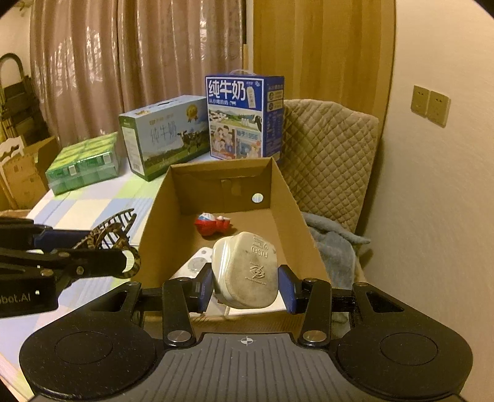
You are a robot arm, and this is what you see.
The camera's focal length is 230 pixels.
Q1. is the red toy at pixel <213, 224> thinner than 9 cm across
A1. yes

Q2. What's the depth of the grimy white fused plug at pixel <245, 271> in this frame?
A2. The depth is 12.6 cm.

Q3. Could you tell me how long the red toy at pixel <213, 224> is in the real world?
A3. close to 6.8 cm

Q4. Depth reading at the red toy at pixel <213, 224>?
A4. About 44.4 cm.

